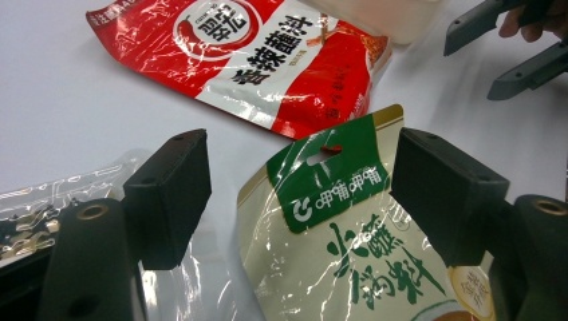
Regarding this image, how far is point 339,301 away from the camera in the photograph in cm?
15.1

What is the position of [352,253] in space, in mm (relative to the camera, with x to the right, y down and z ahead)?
(39, 53, 164)

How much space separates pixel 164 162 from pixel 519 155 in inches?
10.37

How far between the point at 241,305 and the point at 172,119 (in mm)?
128

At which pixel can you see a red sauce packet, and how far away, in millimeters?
(247, 60), 228 millimeters

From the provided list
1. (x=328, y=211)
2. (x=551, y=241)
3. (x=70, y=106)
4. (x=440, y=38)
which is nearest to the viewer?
(x=551, y=241)

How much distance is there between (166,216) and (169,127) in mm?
136

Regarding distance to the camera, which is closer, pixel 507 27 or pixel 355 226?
pixel 355 226

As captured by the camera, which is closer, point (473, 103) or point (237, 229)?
point (237, 229)

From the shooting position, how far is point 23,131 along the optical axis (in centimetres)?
18.1

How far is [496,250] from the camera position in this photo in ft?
0.233

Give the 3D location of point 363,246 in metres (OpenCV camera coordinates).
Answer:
(0.046, 0.050, 0.167)

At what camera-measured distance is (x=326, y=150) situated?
0.550 ft

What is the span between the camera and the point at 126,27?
21.9cm

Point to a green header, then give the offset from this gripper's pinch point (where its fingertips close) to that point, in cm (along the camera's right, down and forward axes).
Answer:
[355, 163], offset (3.8, 0.7, 6.8)

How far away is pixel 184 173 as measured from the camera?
0.277 ft

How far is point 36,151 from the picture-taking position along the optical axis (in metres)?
0.175

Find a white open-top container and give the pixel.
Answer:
[375, 10]

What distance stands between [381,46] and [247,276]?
20.5cm

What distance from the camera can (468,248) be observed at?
0.078m
